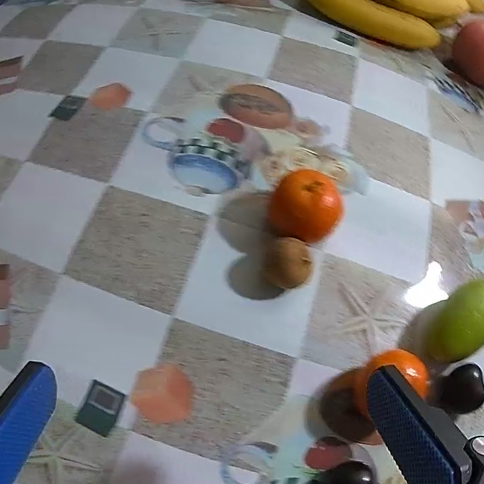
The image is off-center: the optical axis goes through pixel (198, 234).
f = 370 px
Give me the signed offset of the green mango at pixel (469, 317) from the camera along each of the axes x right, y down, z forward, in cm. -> [13.4, 3.2, 15.5]
